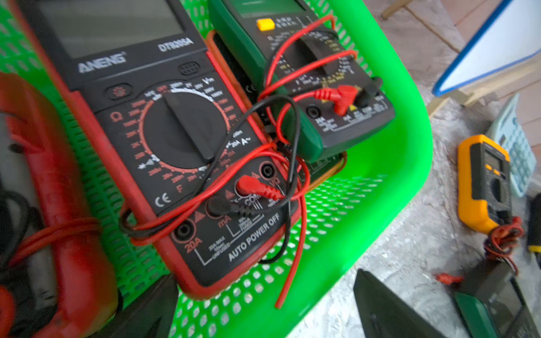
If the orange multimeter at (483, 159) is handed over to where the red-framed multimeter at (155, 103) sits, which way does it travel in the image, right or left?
Left
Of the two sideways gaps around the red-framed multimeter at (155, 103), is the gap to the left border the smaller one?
Yes
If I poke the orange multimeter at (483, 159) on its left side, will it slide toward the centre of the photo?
No
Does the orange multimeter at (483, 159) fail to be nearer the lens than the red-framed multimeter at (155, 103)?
Yes
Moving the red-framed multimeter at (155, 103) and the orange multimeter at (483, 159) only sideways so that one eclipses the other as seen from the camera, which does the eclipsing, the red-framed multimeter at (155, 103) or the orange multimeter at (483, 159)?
The red-framed multimeter
